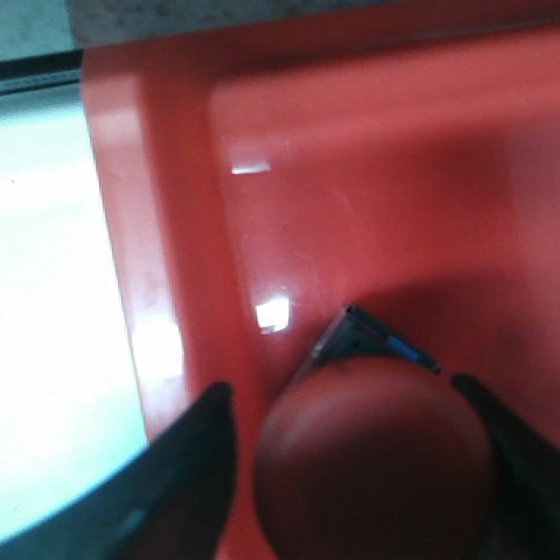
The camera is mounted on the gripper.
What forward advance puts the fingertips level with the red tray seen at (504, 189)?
Only counting the approach direction, the red tray seen at (504, 189) is forward of the fingertip plane by 6.6 cm.
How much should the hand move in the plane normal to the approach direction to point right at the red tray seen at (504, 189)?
The in-plane displacement from the gripper axis to the red tray seen at (504, 189) amounts to 4.4 cm to the right and 3.3 cm up.
